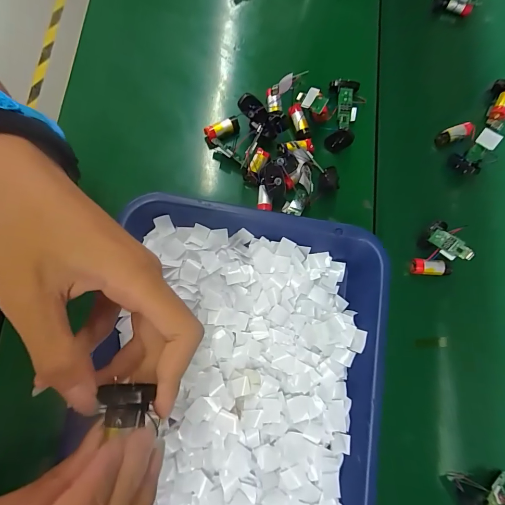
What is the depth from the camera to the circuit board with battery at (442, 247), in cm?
32.3
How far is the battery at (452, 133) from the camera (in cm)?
36.9
